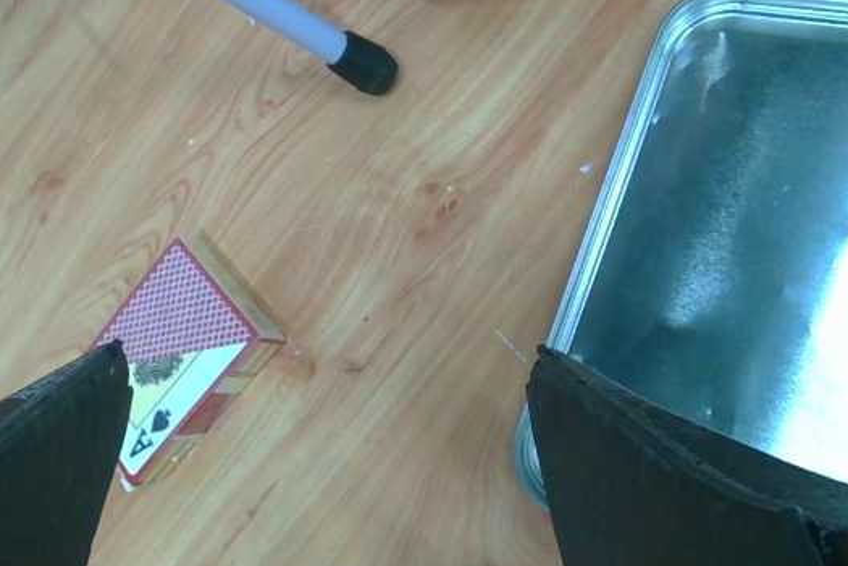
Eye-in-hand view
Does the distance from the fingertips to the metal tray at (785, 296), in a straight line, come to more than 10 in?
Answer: no
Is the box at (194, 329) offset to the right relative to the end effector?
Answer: no
